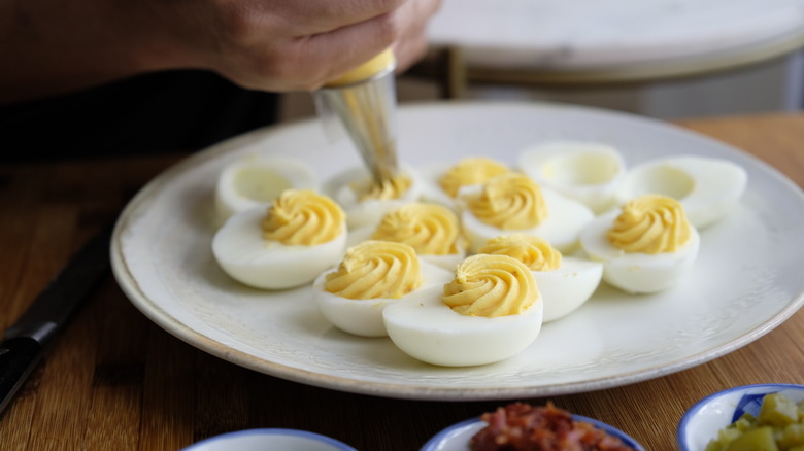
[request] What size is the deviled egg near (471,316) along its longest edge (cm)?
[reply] 5.1cm
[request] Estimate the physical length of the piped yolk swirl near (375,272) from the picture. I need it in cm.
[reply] 3.4cm
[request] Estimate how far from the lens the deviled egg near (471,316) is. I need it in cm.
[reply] 44.7cm
